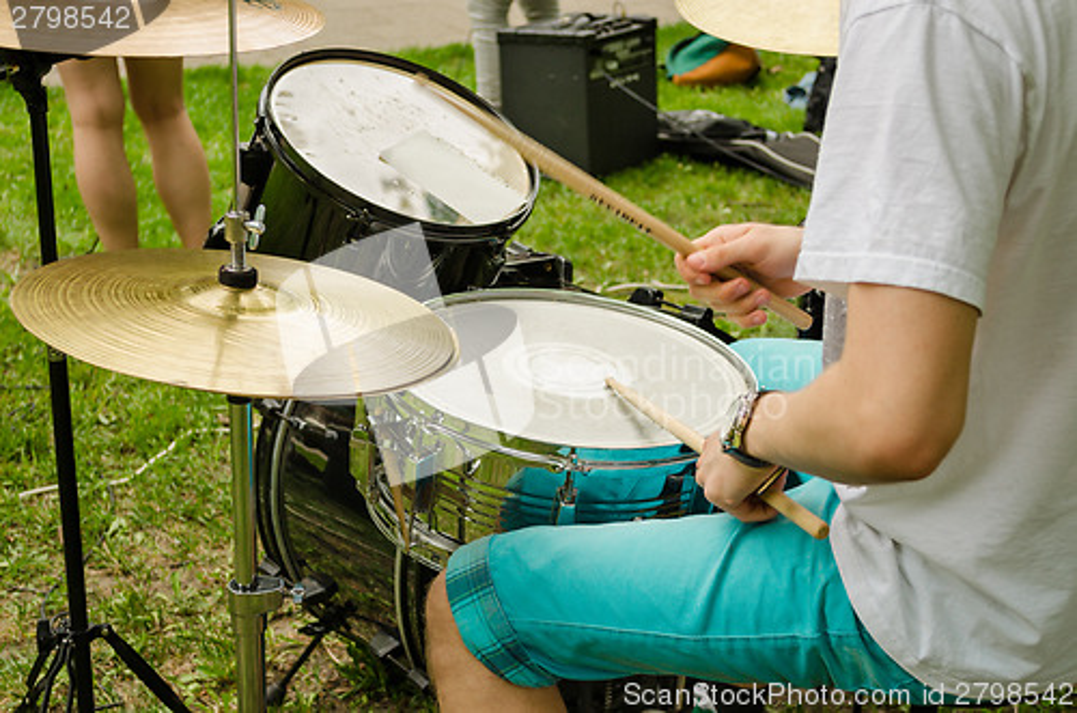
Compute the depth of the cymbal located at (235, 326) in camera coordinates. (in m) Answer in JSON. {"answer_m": 1.63}
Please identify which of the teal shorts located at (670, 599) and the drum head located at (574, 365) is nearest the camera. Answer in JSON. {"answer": "teal shorts"}
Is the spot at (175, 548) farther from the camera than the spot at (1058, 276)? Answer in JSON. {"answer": true}
